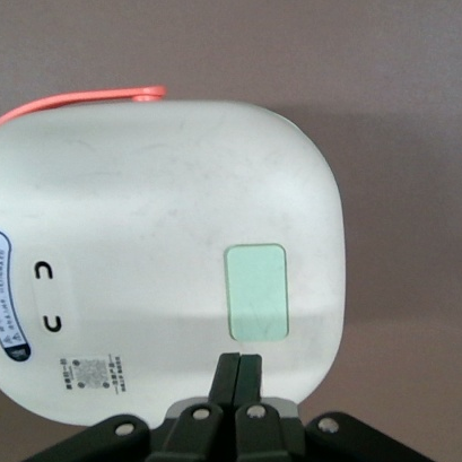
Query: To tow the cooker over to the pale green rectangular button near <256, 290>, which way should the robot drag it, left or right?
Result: right
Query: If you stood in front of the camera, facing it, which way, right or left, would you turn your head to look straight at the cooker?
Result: right
